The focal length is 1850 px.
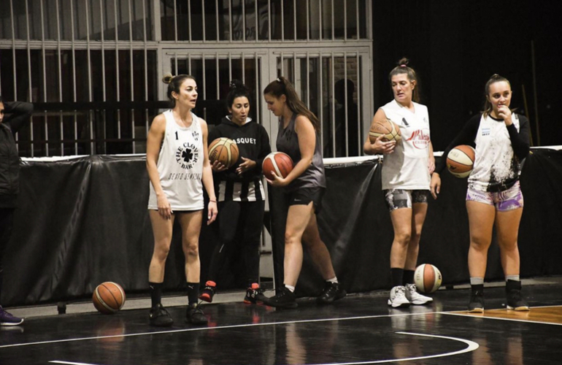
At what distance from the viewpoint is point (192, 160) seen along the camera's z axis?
15403mm

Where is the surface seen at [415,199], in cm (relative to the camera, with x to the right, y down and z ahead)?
(123, 16, 1684)

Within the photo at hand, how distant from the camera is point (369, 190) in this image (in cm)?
1863

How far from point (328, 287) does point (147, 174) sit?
2157 millimetres

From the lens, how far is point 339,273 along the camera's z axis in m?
18.4

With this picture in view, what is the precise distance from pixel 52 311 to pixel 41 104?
501cm

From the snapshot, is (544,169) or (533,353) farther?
(544,169)

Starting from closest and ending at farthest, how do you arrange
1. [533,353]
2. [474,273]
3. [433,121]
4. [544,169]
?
[533,353] < [474,273] < [544,169] < [433,121]

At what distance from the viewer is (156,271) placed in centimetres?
1540

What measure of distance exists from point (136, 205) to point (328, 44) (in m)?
6.64

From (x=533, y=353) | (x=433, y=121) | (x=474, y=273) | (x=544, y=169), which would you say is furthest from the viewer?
(x=433, y=121)

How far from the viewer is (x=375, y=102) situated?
80.1ft

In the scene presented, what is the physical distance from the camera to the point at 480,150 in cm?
1596

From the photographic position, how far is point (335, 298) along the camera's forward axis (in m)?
17.7

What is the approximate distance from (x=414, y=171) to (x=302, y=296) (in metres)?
2.19

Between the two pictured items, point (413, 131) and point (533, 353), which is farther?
point (413, 131)

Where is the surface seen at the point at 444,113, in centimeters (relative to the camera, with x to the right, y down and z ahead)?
(207, -88, 2346)

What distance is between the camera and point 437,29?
76.6ft

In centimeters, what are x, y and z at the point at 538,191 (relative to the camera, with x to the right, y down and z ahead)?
(278, 10, 1997)

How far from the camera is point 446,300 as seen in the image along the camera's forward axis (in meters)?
17.5

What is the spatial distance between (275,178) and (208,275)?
1.65 m

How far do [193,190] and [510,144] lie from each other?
2769 mm
